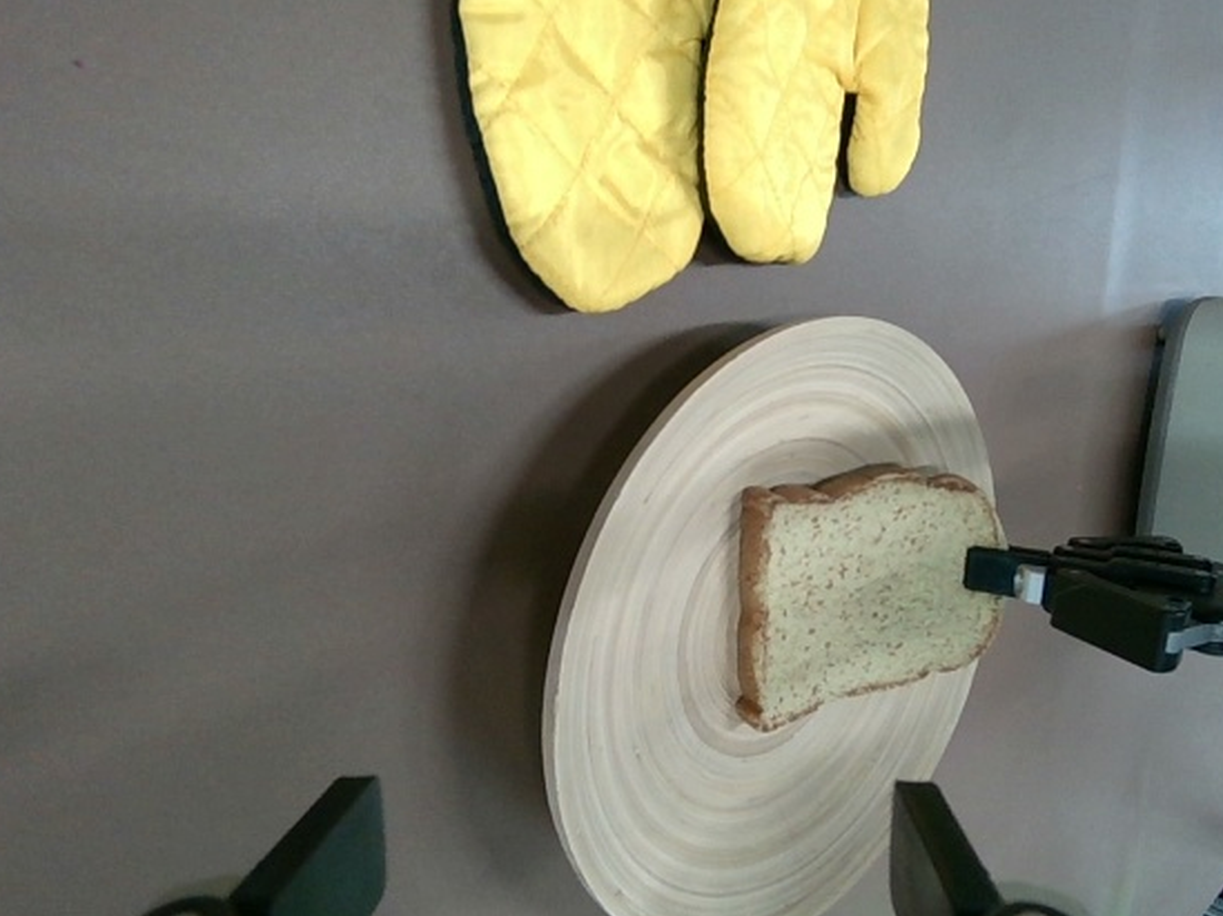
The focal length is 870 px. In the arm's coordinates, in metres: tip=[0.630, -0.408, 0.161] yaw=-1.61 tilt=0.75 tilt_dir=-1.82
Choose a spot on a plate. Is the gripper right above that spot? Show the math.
Plate: at (711, 830)
Where the gripper would land: (324, 613)
Offset right in the image ≈ 0.153 m
Offset up in the image ≈ -0.141 m
Image right, in the arm's axes = (cos(yaw), sin(yaw)) = (cos(-1.61), sin(-1.61)) = (-0.039, -0.999)
Image up, in the arm's axes = (-sin(yaw), cos(yaw)) = (0.999, -0.039)
Move = offset right * image right + offset up * image up = 0.153 * (-0.039, -0.999) + (-0.141) * (0.999, -0.039) = (-0.147, -0.147) m
Goal = tip + move = (0.630, -0.408) + (-0.147, -0.147) = (0.483, -0.555) m
Distance to move = sqrt((-0.147)^2 + (-0.147)^2) = 0.208 m
Lined up (within 0.02 m)? 0.208 >= 0.02, so no
